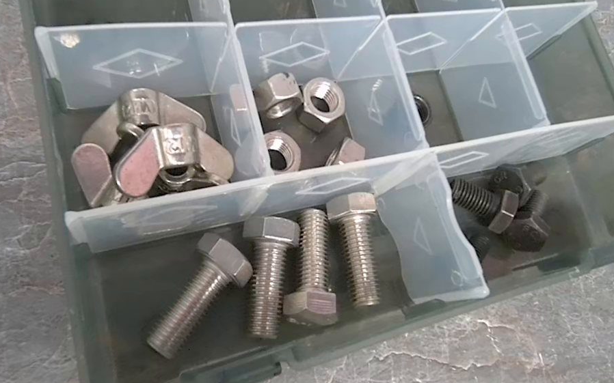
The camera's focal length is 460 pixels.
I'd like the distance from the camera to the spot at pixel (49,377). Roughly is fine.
It's 175 mm away.
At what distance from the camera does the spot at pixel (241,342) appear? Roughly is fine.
Depth: 202 mm.
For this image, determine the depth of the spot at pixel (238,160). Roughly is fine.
Roughly 204 mm.
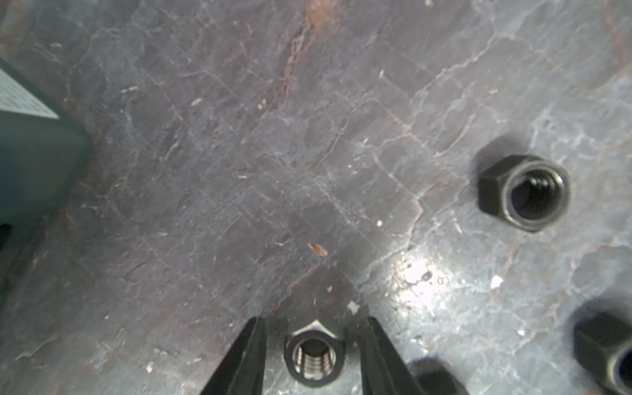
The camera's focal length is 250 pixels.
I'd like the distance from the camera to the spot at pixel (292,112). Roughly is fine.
It's 90 mm away.
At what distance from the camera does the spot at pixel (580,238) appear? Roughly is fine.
Depth: 92 mm.
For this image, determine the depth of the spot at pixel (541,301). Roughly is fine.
Roughly 95 mm.
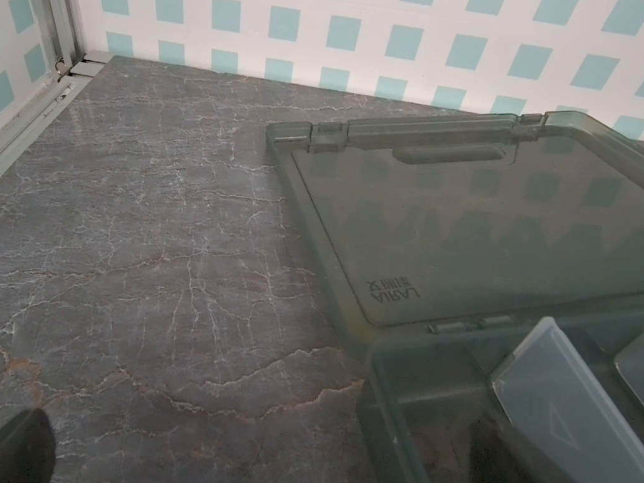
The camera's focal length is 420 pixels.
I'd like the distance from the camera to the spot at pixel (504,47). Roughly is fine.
It's 421 mm away.
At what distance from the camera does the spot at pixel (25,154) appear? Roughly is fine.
Depth: 277 mm.
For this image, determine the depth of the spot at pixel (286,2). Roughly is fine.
Roughly 393 mm.
